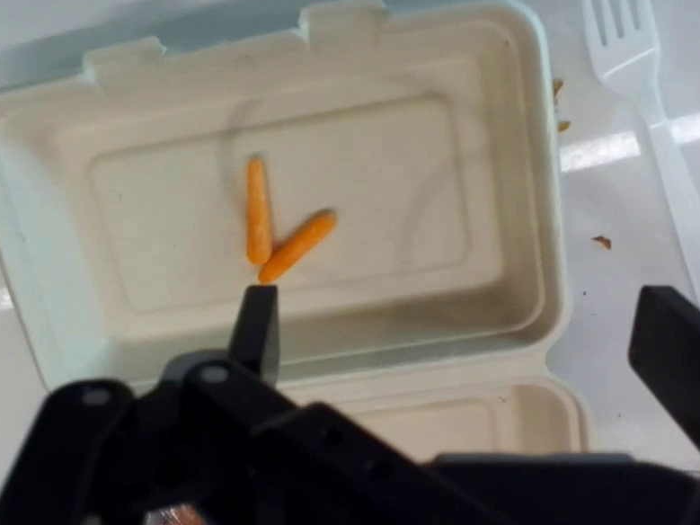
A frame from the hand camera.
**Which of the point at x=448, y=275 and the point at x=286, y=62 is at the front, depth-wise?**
The point at x=286, y=62, it seems.

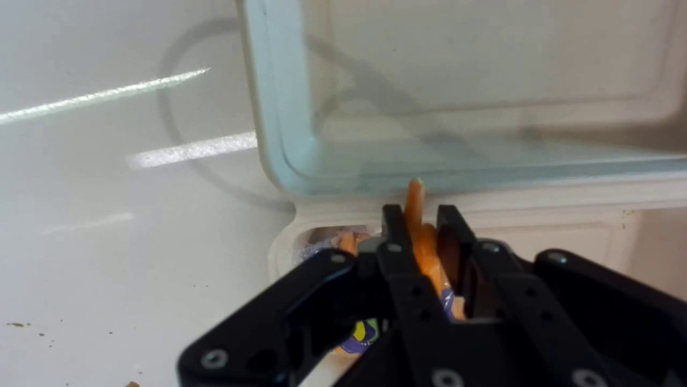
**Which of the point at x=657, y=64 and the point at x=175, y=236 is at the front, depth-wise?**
The point at x=657, y=64, it seems.

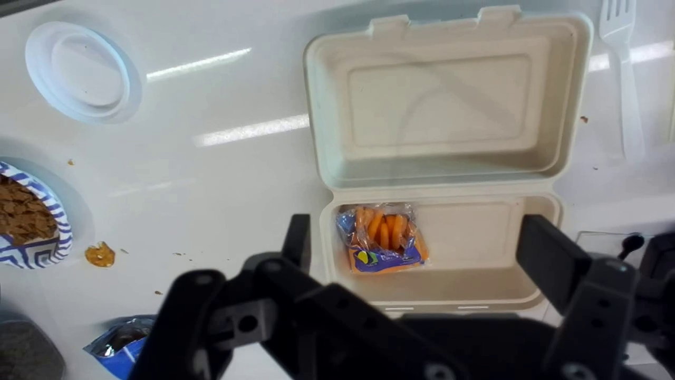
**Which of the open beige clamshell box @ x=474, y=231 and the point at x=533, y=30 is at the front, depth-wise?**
The point at x=533, y=30, it seems.

